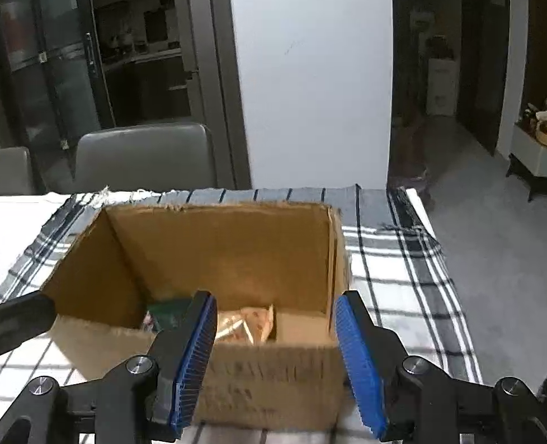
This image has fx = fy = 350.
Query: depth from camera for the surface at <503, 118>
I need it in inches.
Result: 81.9 in
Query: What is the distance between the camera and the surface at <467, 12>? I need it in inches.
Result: 91.9 in
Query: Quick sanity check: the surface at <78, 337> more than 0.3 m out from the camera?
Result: no
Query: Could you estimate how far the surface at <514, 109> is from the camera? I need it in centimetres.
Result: 188.8 cm
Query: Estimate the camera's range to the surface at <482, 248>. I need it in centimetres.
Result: 147.7 cm
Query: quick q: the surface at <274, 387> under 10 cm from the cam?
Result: no
